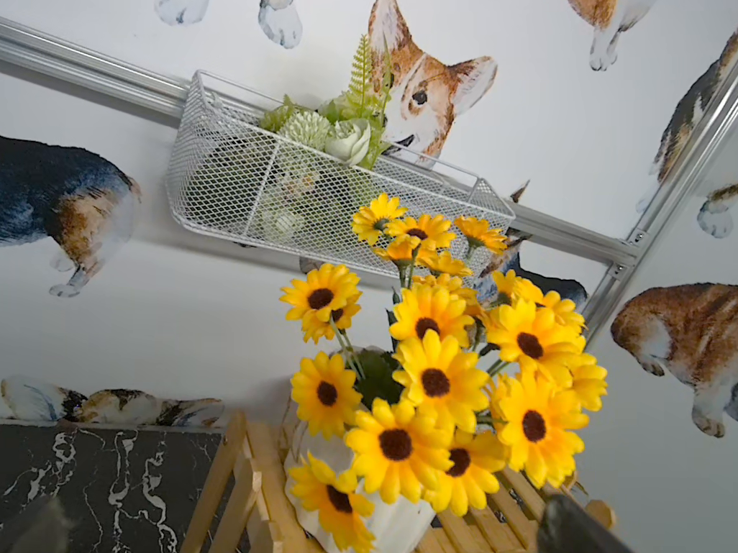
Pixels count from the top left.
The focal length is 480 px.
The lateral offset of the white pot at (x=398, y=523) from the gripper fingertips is 5 centimeters right.
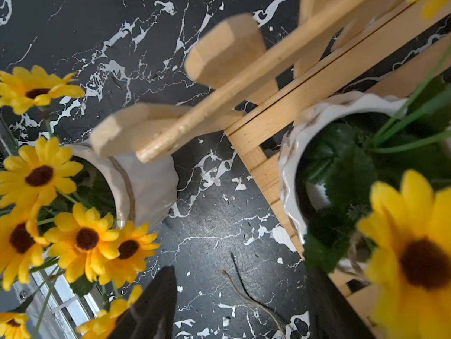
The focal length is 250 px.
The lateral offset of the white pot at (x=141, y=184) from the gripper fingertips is 8 centimeters left.
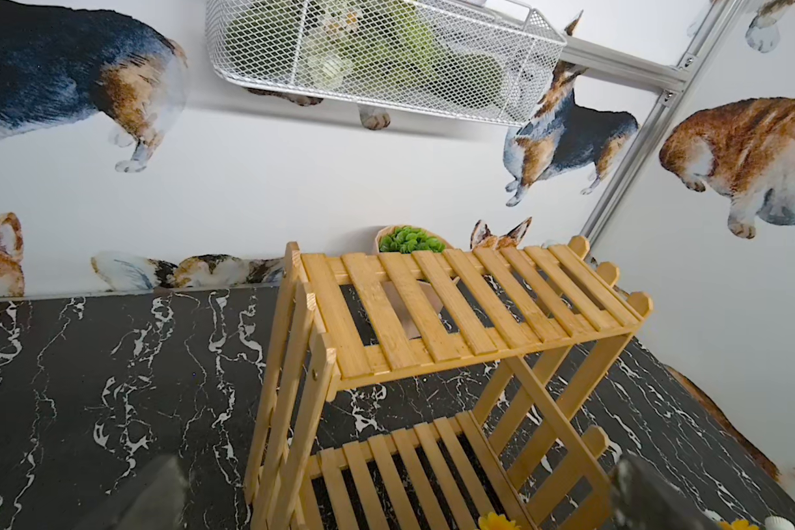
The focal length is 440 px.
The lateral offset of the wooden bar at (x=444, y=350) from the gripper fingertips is 3 centimeters right.
